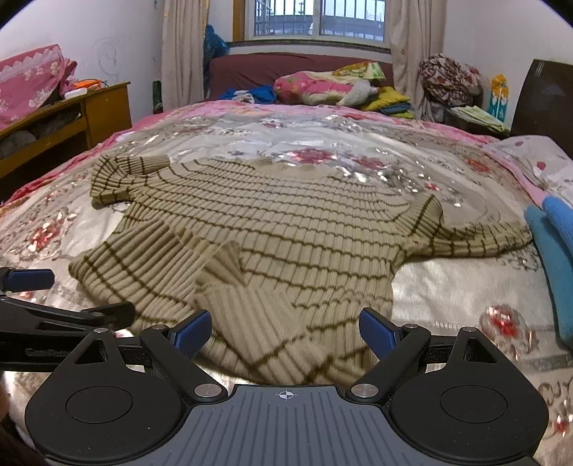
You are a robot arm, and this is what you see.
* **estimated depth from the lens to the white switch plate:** white switch plate not found
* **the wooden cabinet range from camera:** 1067 mm
